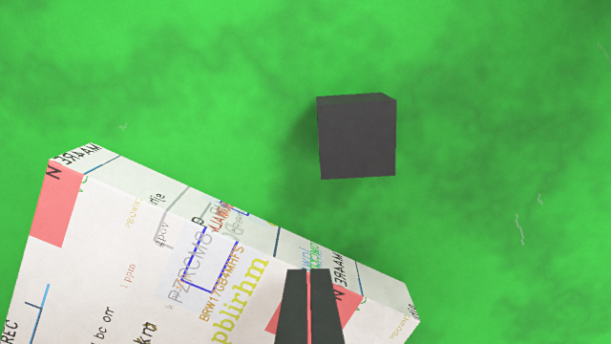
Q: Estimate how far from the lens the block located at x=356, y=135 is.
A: 11.4 centimetres.
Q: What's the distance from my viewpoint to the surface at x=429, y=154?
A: 14.2 centimetres.
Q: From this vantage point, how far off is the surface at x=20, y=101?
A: 13.8 centimetres.
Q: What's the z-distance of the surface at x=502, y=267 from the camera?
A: 15.9 centimetres.
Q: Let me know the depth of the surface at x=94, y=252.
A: 12.9 centimetres.
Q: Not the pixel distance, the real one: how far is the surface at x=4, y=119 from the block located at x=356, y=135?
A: 14.1 centimetres.
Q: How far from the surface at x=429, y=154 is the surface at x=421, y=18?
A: 5.2 centimetres.
